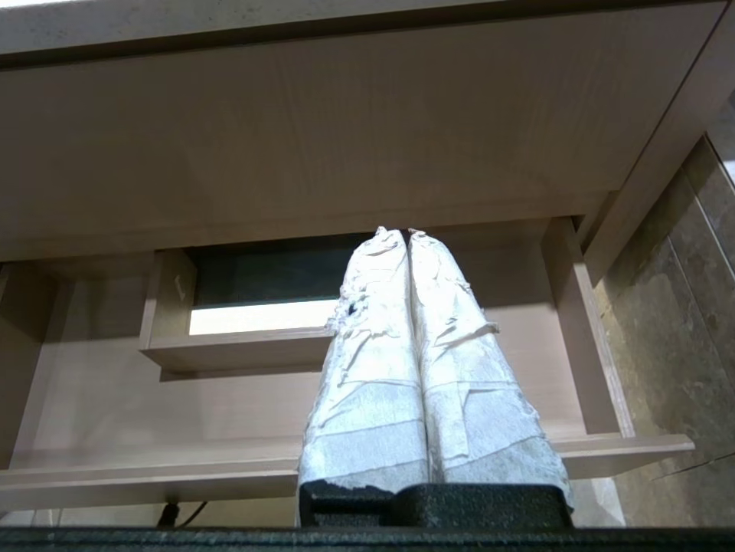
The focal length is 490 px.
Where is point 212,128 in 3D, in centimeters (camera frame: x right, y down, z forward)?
(-16.3, -15.4, 52.1)

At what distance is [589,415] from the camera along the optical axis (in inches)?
28.19

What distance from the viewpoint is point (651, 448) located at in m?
0.575

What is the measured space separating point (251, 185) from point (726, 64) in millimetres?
519

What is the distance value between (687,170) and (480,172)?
0.875 ft

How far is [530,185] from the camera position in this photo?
0.633 m

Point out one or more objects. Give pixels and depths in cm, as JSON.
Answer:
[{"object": "drawer", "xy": [123, 414], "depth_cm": 77.4}]

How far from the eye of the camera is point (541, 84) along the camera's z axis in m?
0.497

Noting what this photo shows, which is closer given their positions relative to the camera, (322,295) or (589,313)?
(589,313)

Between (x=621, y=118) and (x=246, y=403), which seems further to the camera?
(x=246, y=403)

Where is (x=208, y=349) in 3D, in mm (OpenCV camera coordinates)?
(-224, 104, 701)

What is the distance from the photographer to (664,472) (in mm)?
753

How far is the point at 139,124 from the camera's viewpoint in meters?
0.509

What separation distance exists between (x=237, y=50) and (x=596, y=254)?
609 mm

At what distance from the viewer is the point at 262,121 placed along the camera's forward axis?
517 mm

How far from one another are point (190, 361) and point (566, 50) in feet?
2.064

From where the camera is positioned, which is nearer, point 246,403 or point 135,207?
point 135,207

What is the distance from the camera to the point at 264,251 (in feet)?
3.051
